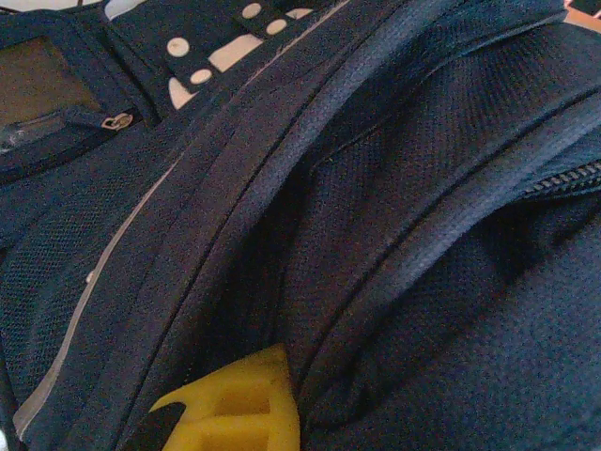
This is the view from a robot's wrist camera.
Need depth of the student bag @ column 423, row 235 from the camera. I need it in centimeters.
6 cm.
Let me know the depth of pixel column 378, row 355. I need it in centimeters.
6 cm from the camera.
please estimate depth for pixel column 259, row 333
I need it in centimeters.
9 cm or so.
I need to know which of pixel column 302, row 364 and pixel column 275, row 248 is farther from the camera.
Pixel column 275, row 248, by depth.
